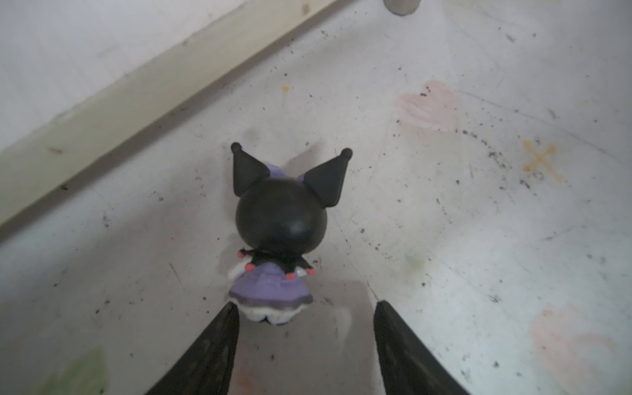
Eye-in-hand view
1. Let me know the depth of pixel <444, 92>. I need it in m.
Approximately 0.135 metres
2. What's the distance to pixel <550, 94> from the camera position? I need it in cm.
Approximately 13.7 centimetres
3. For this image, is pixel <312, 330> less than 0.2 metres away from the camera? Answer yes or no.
Yes
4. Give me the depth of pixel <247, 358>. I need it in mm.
Approximately 96 millimetres
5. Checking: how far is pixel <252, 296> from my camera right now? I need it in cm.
Approximately 8.1 centimetres
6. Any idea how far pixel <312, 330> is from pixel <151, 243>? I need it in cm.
Approximately 8.6 centimetres
